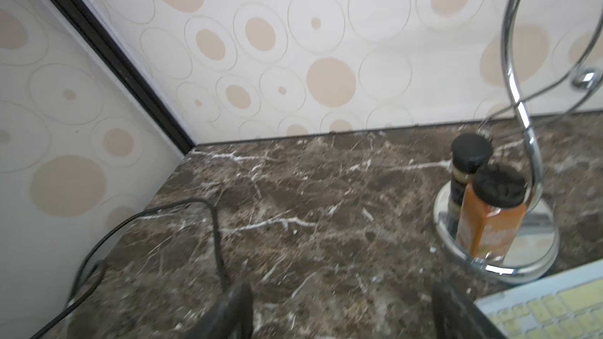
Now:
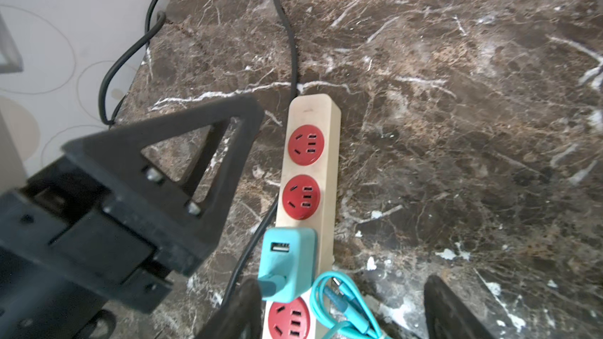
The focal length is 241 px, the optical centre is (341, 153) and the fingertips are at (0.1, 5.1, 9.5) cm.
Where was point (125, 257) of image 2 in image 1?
out of view
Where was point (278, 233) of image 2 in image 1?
out of view
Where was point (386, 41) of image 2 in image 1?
[307, 297]
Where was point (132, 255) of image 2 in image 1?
out of view
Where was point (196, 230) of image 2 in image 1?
out of view
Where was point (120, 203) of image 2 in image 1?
out of view
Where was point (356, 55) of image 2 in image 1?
[282, 311]
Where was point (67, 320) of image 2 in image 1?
out of view
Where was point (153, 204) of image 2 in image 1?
out of view
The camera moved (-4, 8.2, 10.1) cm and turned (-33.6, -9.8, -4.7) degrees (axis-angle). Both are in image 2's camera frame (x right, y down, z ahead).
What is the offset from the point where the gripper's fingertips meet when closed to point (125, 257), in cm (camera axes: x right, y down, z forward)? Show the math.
Match in image 1: out of view, so can't triangulate
Depth by eye ~ 9.8 cm
Right of the camera ~ -8.8 cm
Down from the camera ~ 3.9 cm
From the fingertips = (right, down, depth) - fingertips = (-8.8, 3.9, 9.8) - (0.1, 5.1, 9.5) = (-8.9, -1.2, 0.3) cm
Would closing now pinch that exact spot? no
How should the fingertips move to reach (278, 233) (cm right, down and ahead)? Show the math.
Match in image 1: out of view, so can't triangulate
Depth by eye ~ 15.5 cm
Right of the camera ~ -4.1 cm
Down from the camera ~ 4.8 cm
From the fingertips = (right, down, depth) - fingertips = (-4.1, 4.8, 15.5) - (0.1, 5.1, 9.5) = (-4.2, -0.3, 6.0) cm
Would closing now pinch that exact spot? no
